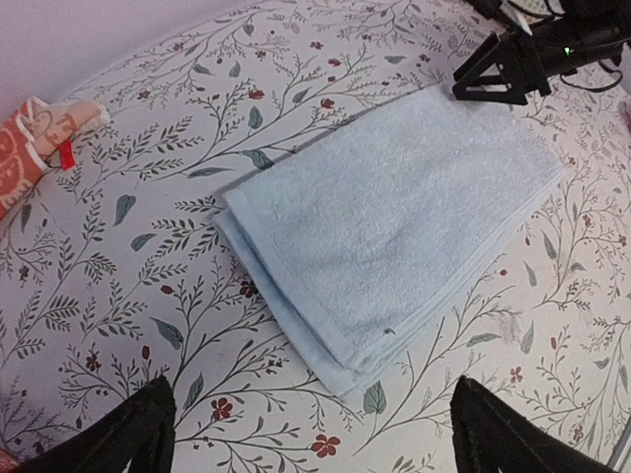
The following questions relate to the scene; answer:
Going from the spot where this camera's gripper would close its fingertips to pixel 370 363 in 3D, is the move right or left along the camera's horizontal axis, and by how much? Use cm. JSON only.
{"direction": "right", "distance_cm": 3.9}

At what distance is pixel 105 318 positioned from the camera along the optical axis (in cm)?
22.0

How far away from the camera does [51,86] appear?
30.8 cm

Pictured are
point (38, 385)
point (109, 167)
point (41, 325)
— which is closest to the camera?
point (38, 385)

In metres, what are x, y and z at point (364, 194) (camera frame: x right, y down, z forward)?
(0.042, -0.030, 0.267)

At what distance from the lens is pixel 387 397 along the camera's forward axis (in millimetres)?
216

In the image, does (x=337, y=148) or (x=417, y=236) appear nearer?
(x=417, y=236)

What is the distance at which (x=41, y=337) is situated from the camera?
0.205m

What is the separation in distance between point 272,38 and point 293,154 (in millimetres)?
190

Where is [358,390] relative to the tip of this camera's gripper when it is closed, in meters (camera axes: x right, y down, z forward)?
(0.032, 0.060, 0.124)

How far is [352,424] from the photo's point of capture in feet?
0.677

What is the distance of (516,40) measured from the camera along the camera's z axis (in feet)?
0.827

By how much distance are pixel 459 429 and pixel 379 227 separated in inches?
7.22

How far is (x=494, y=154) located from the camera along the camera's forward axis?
1.001 feet

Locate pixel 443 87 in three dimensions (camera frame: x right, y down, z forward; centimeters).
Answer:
(14.8, -16.4, 33.8)

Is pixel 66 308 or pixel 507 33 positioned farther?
pixel 507 33

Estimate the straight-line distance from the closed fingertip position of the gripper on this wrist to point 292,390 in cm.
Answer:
13.4

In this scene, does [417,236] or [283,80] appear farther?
[283,80]

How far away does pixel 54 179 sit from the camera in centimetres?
26.6

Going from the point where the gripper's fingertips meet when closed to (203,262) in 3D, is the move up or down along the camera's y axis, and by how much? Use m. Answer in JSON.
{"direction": "up", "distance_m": 0.028}

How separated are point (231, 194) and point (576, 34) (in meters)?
0.365

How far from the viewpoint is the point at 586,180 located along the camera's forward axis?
327 mm

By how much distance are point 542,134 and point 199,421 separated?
0.477 m

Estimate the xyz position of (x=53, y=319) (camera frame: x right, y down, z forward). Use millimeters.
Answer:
(-212, 72, 213)

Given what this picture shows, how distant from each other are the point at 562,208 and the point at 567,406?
0.210 metres

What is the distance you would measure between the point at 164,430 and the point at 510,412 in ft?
0.322

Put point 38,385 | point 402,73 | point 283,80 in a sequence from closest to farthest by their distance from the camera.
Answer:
point 38,385
point 283,80
point 402,73
